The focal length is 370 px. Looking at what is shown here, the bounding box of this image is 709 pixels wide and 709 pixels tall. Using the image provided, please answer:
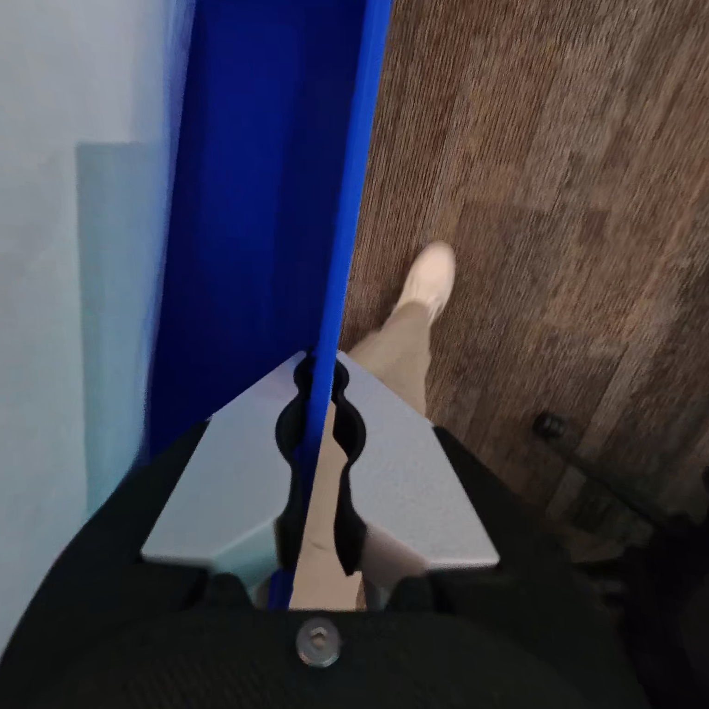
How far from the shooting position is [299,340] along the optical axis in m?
0.185

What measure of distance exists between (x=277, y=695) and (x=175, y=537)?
0.032 meters

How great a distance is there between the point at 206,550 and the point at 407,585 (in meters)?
0.034

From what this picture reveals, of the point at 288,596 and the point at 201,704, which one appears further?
the point at 288,596

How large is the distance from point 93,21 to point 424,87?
91.0 centimetres

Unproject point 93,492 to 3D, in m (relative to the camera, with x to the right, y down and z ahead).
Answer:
(-0.068, 0.036, 0.088)

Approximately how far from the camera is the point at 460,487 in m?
0.078

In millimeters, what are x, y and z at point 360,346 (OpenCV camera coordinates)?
(4, -8, 573)

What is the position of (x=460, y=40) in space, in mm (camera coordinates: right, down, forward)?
(203, -617, 824)

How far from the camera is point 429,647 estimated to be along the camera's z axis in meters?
0.047

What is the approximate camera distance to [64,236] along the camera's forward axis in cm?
6.9

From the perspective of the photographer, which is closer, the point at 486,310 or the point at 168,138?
the point at 168,138

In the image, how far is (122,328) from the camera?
0.267 ft

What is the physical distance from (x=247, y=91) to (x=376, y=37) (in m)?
0.105

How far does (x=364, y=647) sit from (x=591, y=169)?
994 mm

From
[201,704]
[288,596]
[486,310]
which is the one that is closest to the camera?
[201,704]

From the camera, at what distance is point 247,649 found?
0.146 ft

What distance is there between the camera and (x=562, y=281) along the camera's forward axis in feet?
2.910

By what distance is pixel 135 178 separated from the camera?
0.361 ft

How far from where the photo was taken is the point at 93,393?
81 mm

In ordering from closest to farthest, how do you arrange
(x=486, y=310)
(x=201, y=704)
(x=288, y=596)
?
(x=201, y=704), (x=288, y=596), (x=486, y=310)

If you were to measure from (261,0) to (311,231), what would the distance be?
9.4 cm

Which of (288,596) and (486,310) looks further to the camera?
(486,310)
